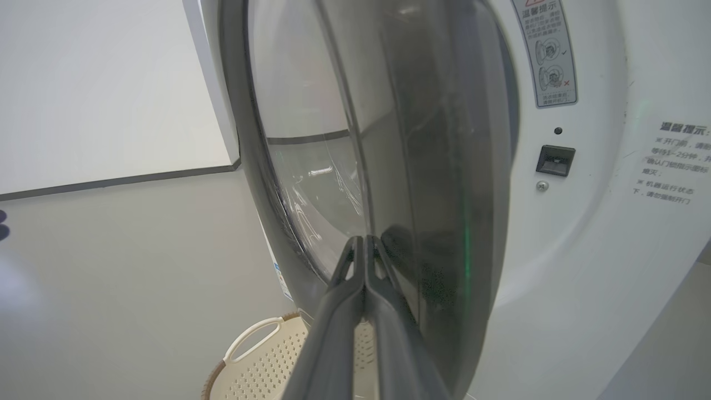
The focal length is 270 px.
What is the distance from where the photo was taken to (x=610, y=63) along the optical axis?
5.43 inches

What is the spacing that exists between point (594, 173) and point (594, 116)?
0.035 metres

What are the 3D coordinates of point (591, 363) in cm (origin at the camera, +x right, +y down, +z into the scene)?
(19.1, 13.3, 20.6)

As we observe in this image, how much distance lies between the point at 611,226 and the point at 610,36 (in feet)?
0.359

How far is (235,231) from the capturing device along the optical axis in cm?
91.1

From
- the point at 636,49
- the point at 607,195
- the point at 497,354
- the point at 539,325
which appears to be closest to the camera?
the point at 636,49

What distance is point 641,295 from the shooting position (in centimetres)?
16.6

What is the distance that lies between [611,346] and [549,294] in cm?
5.5

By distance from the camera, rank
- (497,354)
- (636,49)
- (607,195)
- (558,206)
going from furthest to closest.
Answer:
1. (497,354)
2. (558,206)
3. (607,195)
4. (636,49)

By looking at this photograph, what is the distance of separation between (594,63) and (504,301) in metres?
0.192

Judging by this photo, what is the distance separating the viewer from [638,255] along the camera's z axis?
6.25 inches

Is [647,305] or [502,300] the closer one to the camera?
[647,305]

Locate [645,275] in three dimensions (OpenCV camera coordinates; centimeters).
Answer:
(18.4, 4.9, 16.0)

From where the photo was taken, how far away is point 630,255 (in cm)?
16.2

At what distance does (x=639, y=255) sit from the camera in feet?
0.520

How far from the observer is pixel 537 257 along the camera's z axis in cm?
21.1

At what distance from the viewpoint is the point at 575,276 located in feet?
0.621

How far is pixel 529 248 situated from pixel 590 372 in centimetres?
11.4

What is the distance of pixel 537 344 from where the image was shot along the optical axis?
23.1cm

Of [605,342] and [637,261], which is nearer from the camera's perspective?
[637,261]

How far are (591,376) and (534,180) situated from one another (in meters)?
0.172

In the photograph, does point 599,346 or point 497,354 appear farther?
point 497,354

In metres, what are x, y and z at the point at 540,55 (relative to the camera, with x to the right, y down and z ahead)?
(0.118, -0.089, 0.165)
